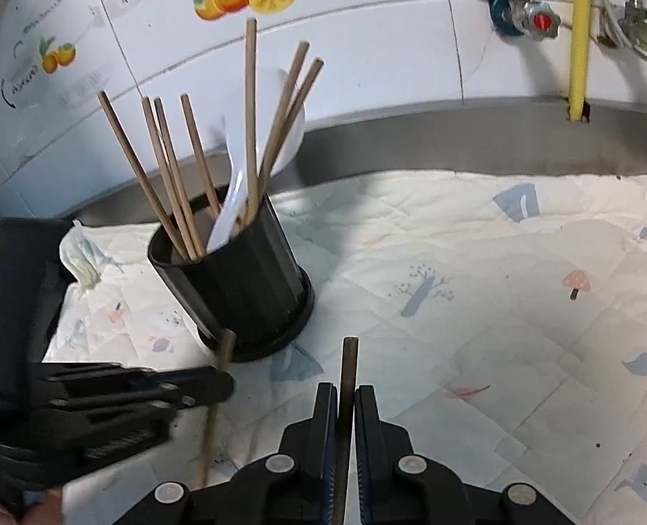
sensor-to-spot at pixel x=276, y=58 distance: 307 millimeters.
sensor-to-spot at pixel x=50, y=310 distance: 415 millimeters.
sensor-to-spot at pixel x=275, y=294 distance: 269 millimeters.
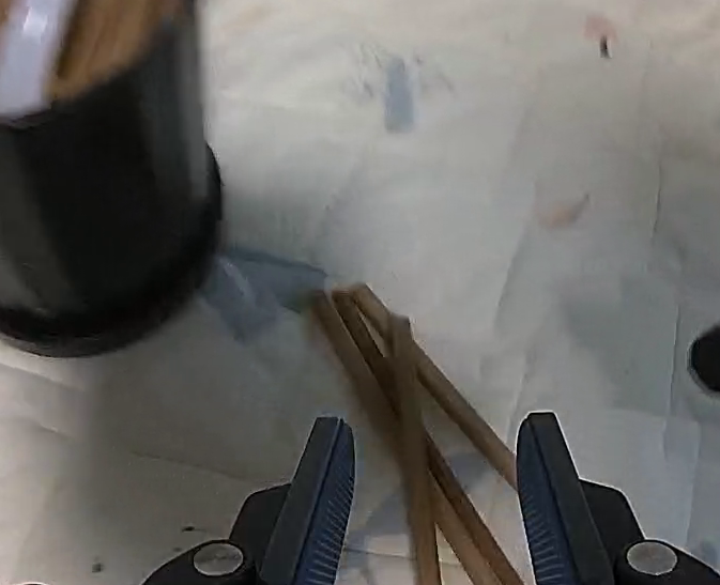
sensor-to-spot at pixel x=481, y=527 distance: 202 millimeters.
sensor-to-spot at pixel x=572, y=16 distance: 343 millimeters.
sensor-to-spot at pixel x=345, y=458 distance: 118 millimeters.
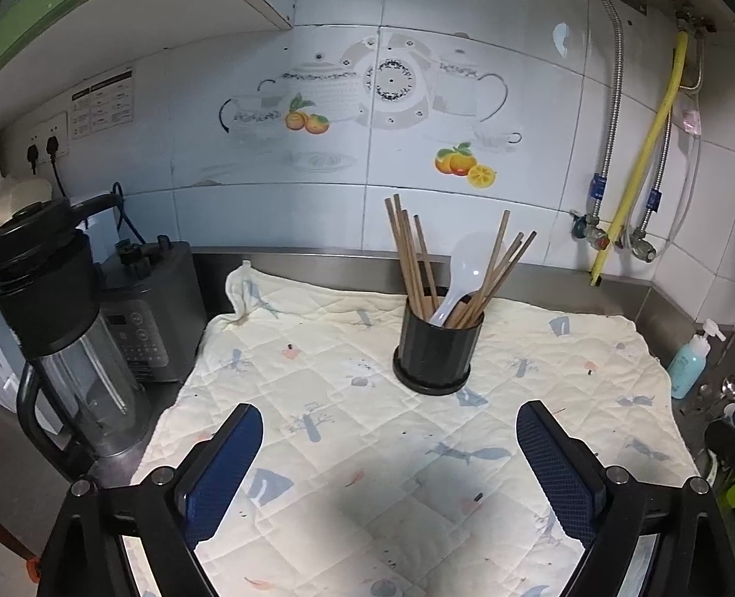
sensor-to-spot at pixel x=601, y=112 distance: 394 millimeters.
sensor-to-spot at pixel x=536, y=239 distance: 528 millimeters.
sensor-to-spot at pixel x=486, y=60 distance: 376 millimeters.
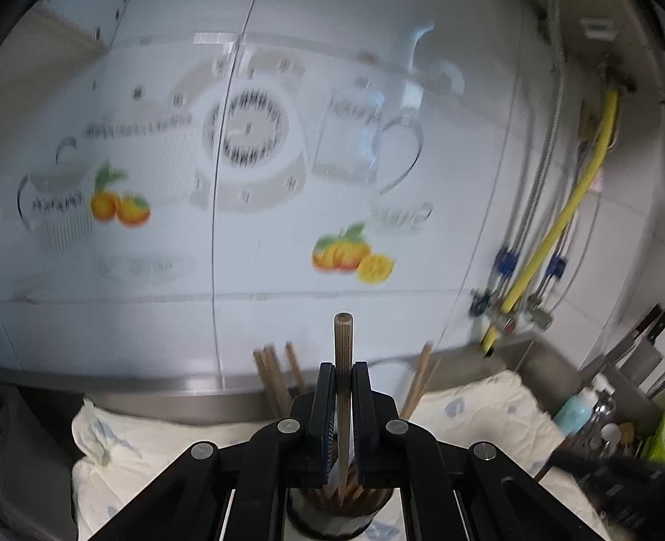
sensor-to-spot at pixel x=217, y=245 distance: 247 millimeters.
sensor-to-spot at pixel x=533, y=329 distance: 541 millimeters.
sensor-to-spot at pixel x=268, y=250 distance: 267 millimeters.
